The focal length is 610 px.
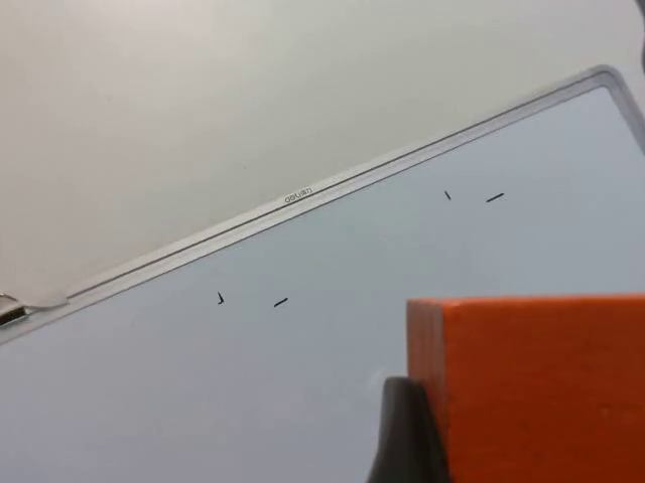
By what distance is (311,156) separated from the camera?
0.469m

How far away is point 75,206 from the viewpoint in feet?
1.420

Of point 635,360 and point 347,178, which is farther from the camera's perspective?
point 347,178

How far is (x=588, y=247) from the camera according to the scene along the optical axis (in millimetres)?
485

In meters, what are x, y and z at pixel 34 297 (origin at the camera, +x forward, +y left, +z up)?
(0.414, 0.192, -0.026)

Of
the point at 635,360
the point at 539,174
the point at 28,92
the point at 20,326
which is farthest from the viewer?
the point at 539,174

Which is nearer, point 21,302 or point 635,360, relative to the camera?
point 635,360

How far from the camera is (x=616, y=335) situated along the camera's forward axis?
0.088 m

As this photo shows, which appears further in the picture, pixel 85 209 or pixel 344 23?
pixel 344 23

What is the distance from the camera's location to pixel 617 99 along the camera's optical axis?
0.519m

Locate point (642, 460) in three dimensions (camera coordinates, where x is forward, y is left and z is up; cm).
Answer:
(8.5, -4.4, -2.8)

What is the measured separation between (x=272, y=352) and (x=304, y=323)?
1.21 inches

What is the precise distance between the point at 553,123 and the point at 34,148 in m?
0.398

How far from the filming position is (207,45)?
474 millimetres

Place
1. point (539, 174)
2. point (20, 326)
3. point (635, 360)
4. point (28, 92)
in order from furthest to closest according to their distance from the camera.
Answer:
point (539, 174), point (28, 92), point (20, 326), point (635, 360)

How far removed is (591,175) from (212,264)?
1.015 ft

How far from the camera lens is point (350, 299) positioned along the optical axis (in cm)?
44.6

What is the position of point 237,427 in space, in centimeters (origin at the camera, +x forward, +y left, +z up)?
(41.6, 5.7, -11.4)

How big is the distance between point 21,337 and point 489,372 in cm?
38.8

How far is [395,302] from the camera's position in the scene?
0.451 meters

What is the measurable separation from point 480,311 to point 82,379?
371 mm

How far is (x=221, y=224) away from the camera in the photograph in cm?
44.4

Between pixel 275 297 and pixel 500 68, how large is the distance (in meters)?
0.269
